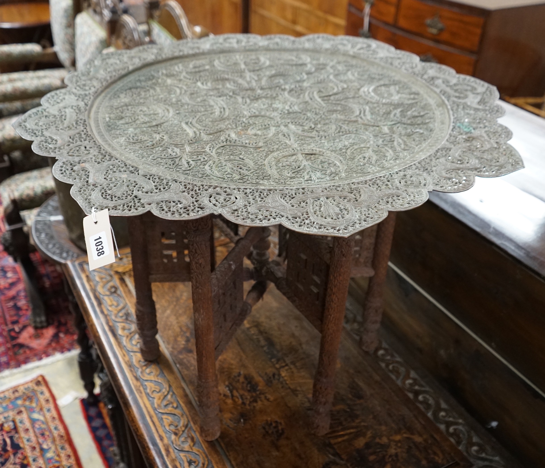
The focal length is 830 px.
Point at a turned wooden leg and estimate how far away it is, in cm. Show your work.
Location: (203, 324)
Opposite edges: (198, 218), (210, 438)
Apparent span = sqrt((210 - 198)^2 + (438 - 218)^2) = 220 px
Real span ≈ 30.9 cm
Depth = focal length * real span / apparent span = 830 * 30.9 / 220 = 116.6 cm
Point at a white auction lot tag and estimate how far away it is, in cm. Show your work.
Location: (98, 240)
Opposite edges: (96, 211), (100, 266)
Apparent span = sqrt((100 - 96)^2 + (266 - 211)^2) = 55 px
Real span ≈ 6.8 cm
Depth = focal length * real span / apparent span = 830 * 6.8 / 55 = 102.6 cm
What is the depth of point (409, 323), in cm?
153.8
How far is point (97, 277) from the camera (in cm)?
156.1
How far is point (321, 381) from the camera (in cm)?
123.8
